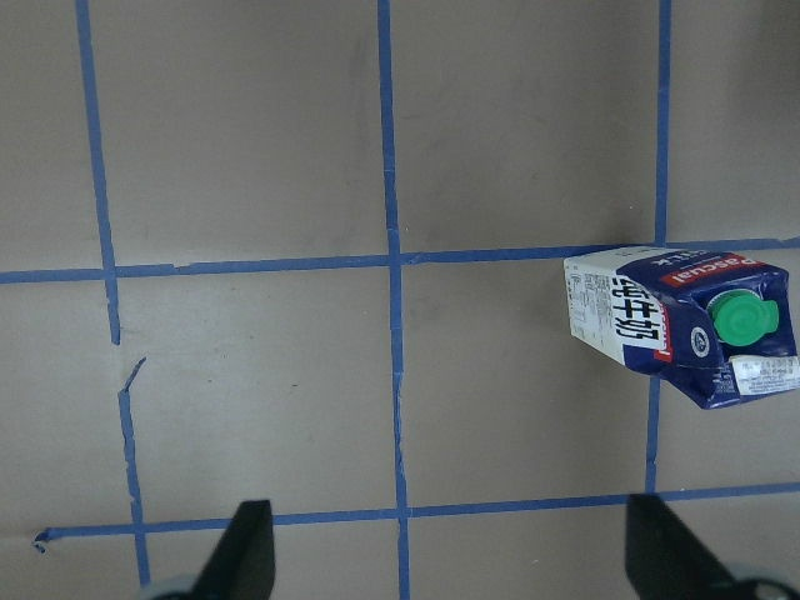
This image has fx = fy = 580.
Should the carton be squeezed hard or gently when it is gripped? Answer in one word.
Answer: Gently
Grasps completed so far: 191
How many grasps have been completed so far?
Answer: 191 grasps
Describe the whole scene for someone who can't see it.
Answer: A dark blue and white carton with a green cap stands on the right side of a plain greyish-brown surface. Blue lines divide the surface into a rough grid, with a gap in the line on the left. Two dark gripper fingers show at the bottom edge.
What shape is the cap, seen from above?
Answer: Round, with a small tab
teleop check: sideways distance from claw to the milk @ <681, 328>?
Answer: right: 6.3 inches
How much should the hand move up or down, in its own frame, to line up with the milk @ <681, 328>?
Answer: up: 0.9 inches
